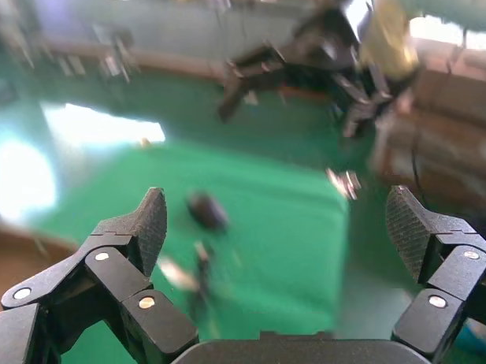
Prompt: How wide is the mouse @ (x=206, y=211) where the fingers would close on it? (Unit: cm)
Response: 4.1 cm

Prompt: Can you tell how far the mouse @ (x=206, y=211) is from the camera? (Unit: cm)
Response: 49.8 cm

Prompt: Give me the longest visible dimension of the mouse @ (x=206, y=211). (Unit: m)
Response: 0.073 m

